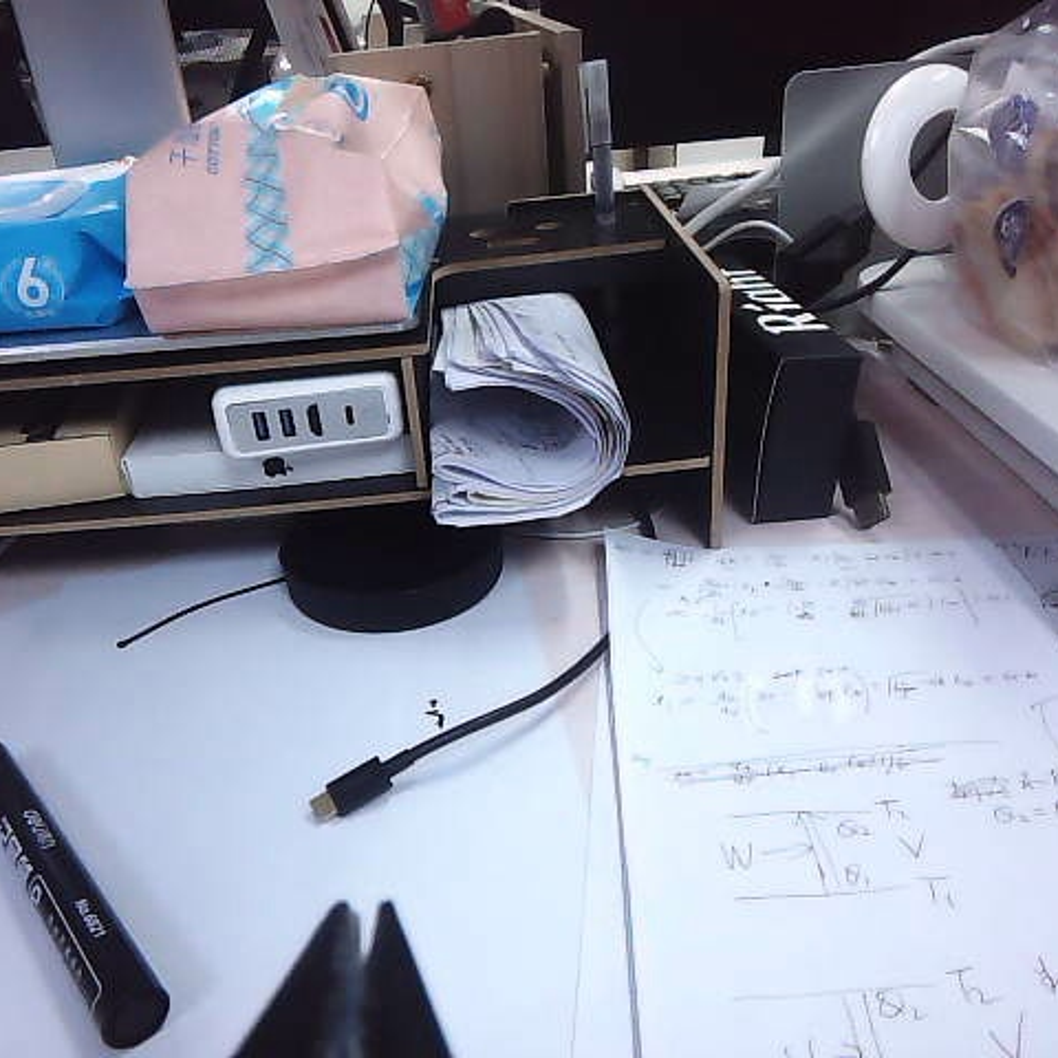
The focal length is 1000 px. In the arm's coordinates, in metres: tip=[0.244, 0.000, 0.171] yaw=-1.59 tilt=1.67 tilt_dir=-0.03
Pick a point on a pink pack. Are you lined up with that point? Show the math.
Pink pack: at (287, 210)
Where the gripper would land if lowered vertically: below the picture
Offset right in the picture: about -0.062 m
Offset up in the picture: about 0.324 m
Picture right, in the arm's axes = (cos(yaw), sin(yaw)) = (cos(-1.59), sin(-1.59)) = (-0.019, -1.000)
Picture up, in the arm's axes = (-sin(yaw), cos(yaw)) = (1.000, -0.019)
Move = offset right * picture right + offset up * picture up = -0.062 * (-0.019, -1.000) + 0.324 * (1.000, -0.019) = (0.325, 0.056) m
Goal = tip + move = (0.244, 0.000) + (0.325, 0.056) = (0.569, 0.056) m
Length of the move = sqrt(0.325^2 + 0.056^2) = 0.330 m
Lined up (within 0.02 m)? 0.330 >= 0.02, so no
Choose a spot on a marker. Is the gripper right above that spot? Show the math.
Marker: at (122, 990)
Where the gripper would land if lowered vertically: below the picture
Offset right in the picture: about -0.094 m
Offset up in the picture: about 0.107 m
Picture right, in the arm's axes = (cos(yaw), sin(yaw)) = (cos(-1.59), sin(-1.59)) = (-0.019, -1.000)
Picture up, in the arm's axes = (-sin(yaw), cos(yaw)) = (1.000, -0.019)
Move = offset right * picture right + offset up * picture up = -0.094 * (-0.019, -1.000) + 0.107 * (1.000, -0.019) = (0.109, 0.092) m
Goal = tip + move = (0.244, 0.000) + (0.109, 0.092) = (0.353, 0.092) m
Length of the move = sqrt(0.109^2 + 0.092^2) = 0.143 m
Lined up (within 0.02 m)? 0.143 >= 0.02, so no
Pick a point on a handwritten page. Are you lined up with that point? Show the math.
Handwritten page: at (884, 750)
Where the gripper would land if lowered vertically: below the picture
Offset right in the picture: about 0.127 m
Offset up in the picture: about 0.194 m
Picture right, in the arm's axes = (cos(yaw), sin(yaw)) = (cos(-1.59), sin(-1.59)) = (-0.019, -1.000)
Picture up, in the arm's axes = (-sin(yaw), cos(yaw)) = (1.000, -0.019)
Move = offset right * picture right + offset up * picture up = 0.127 * (-0.019, -1.000) + 0.194 * (1.000, -0.019) = (0.192, -0.131) m
Goal = tip + move = (0.244, 0.000) + (0.192, -0.131) = (0.436, -0.131) m
Length of the move = sqrt(0.192^2 + (-0.131)^2) = 0.232 m
Lined up (within 0.02 m)? 0.232 >= 0.02, so no
